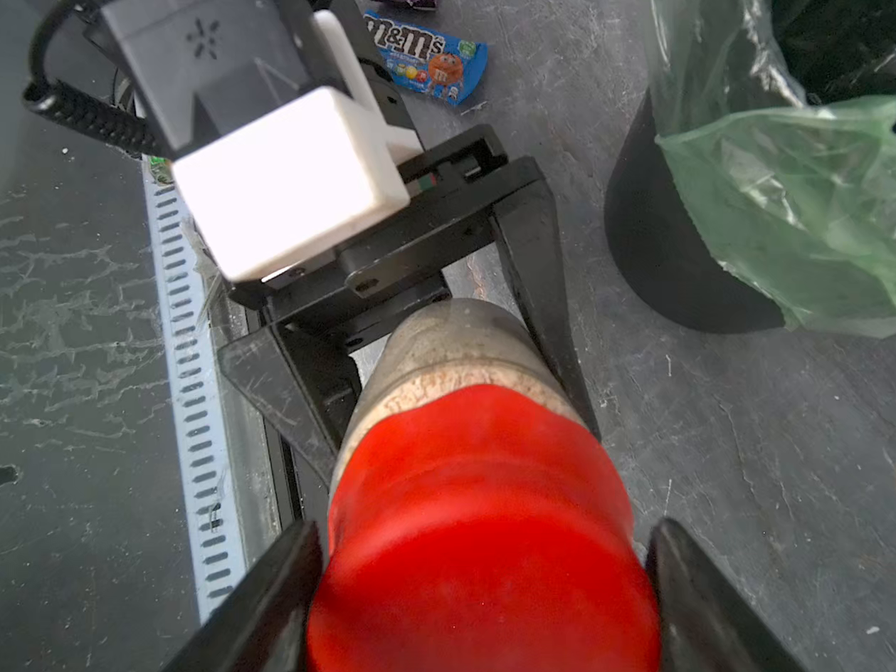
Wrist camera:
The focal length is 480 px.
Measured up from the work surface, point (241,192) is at 31 centimeters.
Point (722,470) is 0 centimeters above the work surface.
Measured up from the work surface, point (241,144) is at 31 centimeters.
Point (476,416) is 28 centimeters above the work surface.
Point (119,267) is 0 centimeters above the work surface.
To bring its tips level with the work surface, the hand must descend 28 centimeters.
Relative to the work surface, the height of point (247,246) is 31 centimeters.
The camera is 38 centimeters above the work surface.
